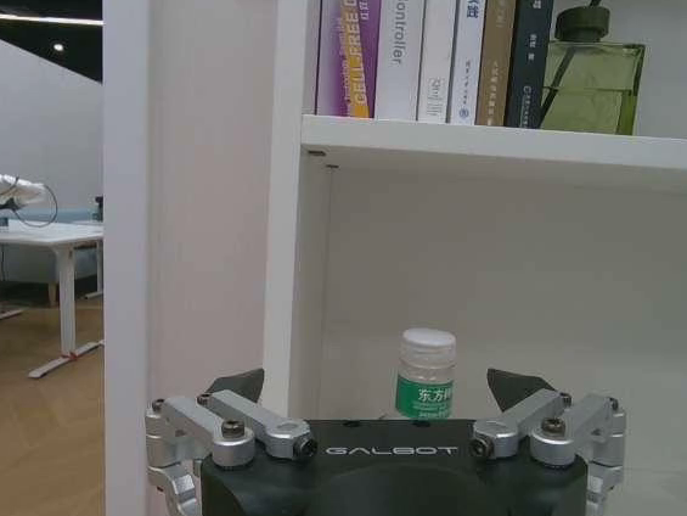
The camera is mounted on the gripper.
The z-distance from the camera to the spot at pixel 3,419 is 2.02 m.
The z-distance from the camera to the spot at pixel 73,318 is 2.60 m.
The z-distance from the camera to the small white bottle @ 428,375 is 0.33 m.
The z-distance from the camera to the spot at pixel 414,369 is 0.33 m.
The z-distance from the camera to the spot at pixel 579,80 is 0.39 m.
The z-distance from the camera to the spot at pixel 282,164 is 0.30 m.
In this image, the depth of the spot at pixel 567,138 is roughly 0.28 m.
